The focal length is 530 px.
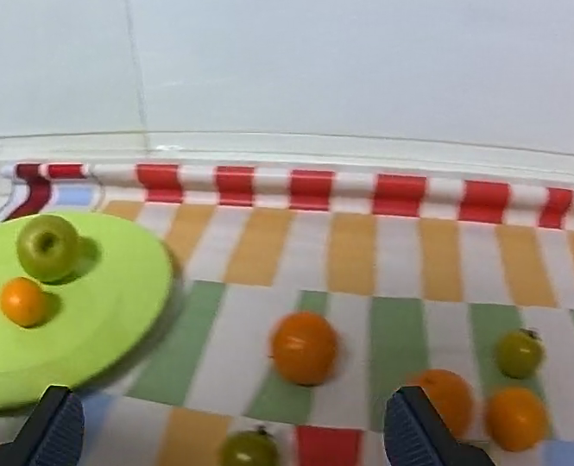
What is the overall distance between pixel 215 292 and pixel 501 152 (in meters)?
0.27

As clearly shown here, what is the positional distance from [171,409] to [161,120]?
0.28m

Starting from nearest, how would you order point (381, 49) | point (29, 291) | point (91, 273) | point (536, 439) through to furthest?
point (536, 439), point (29, 291), point (91, 273), point (381, 49)

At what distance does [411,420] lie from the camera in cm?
10.2

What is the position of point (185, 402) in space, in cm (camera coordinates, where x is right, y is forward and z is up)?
(-5.6, 28.4, -9.5)

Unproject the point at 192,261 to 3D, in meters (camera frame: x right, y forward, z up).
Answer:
(-0.072, 0.403, -0.021)

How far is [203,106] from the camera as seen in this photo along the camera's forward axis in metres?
0.45

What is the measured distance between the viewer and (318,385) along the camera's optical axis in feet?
0.97

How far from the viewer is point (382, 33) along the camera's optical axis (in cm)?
39.7

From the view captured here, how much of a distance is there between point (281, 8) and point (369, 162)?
148mm

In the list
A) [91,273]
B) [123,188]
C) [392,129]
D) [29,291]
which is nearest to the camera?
[29,291]

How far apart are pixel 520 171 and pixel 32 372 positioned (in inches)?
16.13

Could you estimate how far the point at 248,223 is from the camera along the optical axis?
449mm

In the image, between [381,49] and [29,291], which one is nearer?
[29,291]

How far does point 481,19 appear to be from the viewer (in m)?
0.38

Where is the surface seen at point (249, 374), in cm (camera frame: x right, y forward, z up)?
(-2.1, 30.4, -8.3)

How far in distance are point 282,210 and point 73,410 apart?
0.37 metres

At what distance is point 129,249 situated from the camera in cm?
39.1

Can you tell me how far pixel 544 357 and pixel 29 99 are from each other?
0.49 meters

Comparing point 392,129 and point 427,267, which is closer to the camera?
point 427,267

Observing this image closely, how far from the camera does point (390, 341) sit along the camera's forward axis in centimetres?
32.6

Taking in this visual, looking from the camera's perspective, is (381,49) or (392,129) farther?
(392,129)

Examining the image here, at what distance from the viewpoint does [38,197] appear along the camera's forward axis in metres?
0.50
